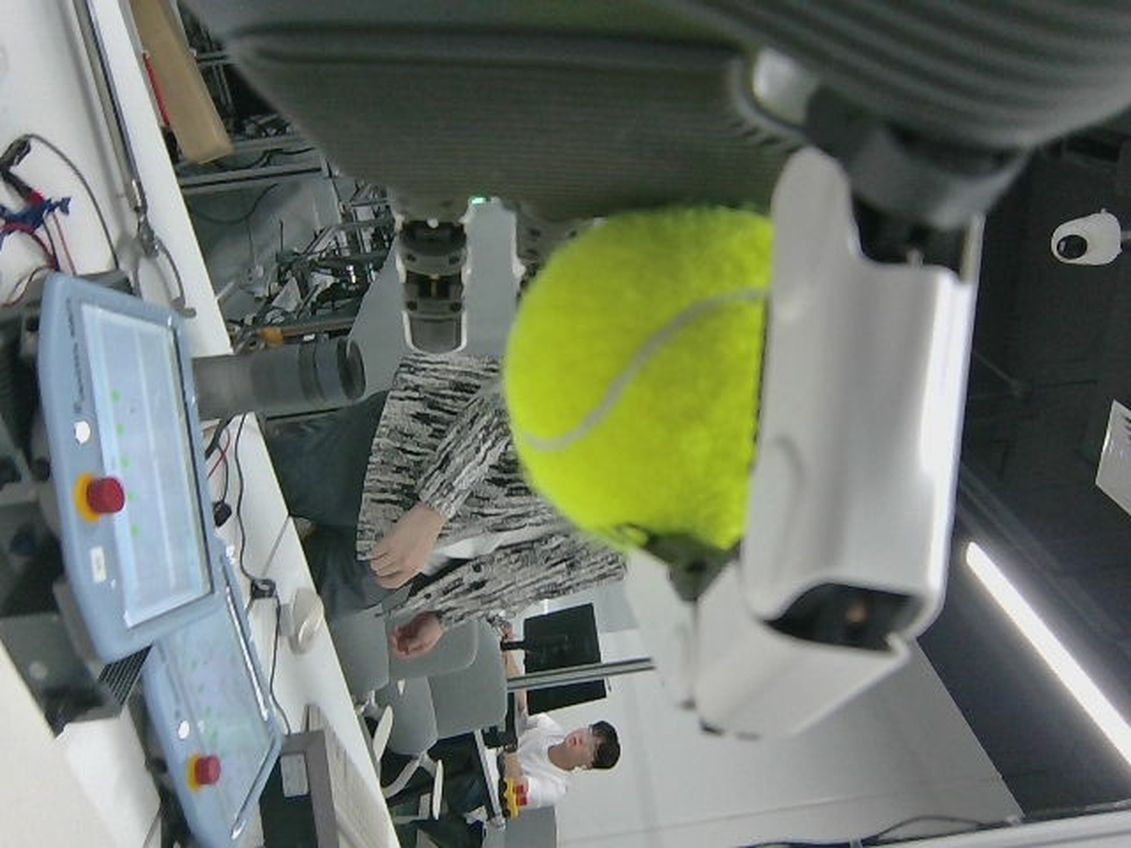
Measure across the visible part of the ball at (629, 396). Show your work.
Real span ≈ 4.5 cm
Opposite edges: (616, 548), (646, 213)
Apparent span = √((646 − 616)² + (548 − 213)²) = 336 px
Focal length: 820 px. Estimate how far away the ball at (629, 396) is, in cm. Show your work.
Distance = focal length × real span ÷ apparent span = 820 × 4.5 ÷ 336 = 11.0 cm
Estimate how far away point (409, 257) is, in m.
0.207
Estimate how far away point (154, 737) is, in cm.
73.9
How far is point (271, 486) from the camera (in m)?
1.231
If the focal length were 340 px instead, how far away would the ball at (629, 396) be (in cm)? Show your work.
Distance = focal length × real span ÷ apparent span = 340 × 4.5 ÷ 336 = 4.6 cm
